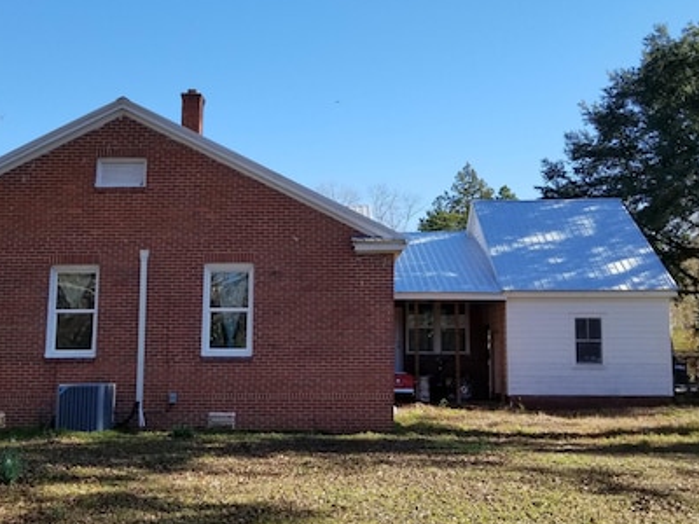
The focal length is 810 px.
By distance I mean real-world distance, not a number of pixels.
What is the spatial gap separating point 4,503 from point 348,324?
7.76 m

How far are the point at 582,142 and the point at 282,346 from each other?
21.8 m

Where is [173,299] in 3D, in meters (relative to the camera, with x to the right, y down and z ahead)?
(-3.10, 0.66, 14.11)

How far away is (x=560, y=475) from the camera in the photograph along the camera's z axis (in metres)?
9.42

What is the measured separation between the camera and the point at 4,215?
14.1m

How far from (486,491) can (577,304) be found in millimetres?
12338

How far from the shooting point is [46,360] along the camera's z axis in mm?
13849

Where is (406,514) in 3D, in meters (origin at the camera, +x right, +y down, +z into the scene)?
(0.50, 2.23, 7.23)

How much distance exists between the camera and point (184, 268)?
1420 cm

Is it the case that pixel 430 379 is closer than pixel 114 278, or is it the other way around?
pixel 114 278

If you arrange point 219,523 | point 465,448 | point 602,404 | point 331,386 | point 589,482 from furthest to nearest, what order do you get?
1. point 602,404
2. point 331,386
3. point 465,448
4. point 589,482
5. point 219,523

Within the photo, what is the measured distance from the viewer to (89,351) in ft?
45.9

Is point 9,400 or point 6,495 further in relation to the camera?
point 9,400

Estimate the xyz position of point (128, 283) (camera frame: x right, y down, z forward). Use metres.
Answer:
(-3.92, 0.39, 14.12)

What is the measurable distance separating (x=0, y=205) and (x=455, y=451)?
354 inches

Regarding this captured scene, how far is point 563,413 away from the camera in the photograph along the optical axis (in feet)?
60.9

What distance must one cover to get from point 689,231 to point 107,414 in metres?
24.4

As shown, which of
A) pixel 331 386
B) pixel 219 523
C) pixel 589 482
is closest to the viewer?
pixel 219 523

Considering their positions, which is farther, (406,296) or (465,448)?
(406,296)

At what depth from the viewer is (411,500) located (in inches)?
307

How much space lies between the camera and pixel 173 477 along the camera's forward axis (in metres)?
8.78

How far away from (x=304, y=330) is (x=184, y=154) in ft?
12.7

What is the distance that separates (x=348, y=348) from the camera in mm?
14184
